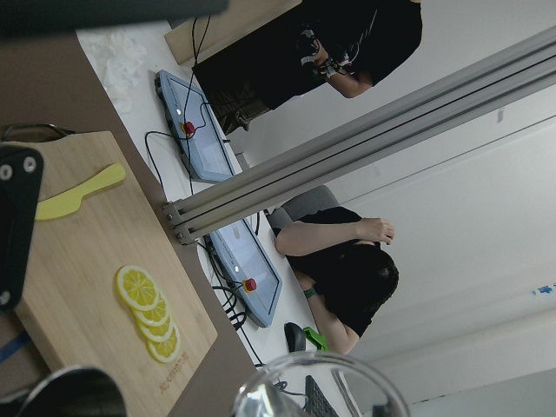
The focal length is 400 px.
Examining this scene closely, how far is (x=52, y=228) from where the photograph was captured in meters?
0.396

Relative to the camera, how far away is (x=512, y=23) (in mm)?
2084

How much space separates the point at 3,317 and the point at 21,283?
250 mm

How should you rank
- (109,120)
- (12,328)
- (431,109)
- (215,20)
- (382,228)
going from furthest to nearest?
(382,228) > (215,20) > (109,120) > (431,109) > (12,328)

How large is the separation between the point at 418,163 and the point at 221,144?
5.184 ft

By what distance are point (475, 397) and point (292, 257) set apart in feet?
4.386

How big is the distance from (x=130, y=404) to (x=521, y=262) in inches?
101.74

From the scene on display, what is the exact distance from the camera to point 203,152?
3.345 feet

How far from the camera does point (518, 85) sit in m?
0.478

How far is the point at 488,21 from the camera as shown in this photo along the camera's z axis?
2.106m

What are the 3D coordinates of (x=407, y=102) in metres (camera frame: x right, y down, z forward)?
(0.162, -0.132, 0.504)

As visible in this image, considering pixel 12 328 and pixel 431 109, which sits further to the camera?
pixel 431 109

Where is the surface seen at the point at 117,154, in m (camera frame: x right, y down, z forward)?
(-0.215, -0.071, 0.537)

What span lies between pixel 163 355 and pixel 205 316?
4.64 inches

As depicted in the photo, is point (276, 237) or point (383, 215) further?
point (383, 215)

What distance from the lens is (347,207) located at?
2.532 metres

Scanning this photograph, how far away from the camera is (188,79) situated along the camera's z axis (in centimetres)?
119.4

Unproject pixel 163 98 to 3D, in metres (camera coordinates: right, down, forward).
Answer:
(-0.277, -0.261, 0.966)

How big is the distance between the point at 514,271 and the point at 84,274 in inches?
103.25

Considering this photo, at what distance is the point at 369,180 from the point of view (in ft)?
8.073

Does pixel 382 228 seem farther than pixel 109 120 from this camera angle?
Yes

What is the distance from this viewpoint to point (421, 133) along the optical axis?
511mm

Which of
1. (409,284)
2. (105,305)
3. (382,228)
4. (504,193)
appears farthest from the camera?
(409,284)
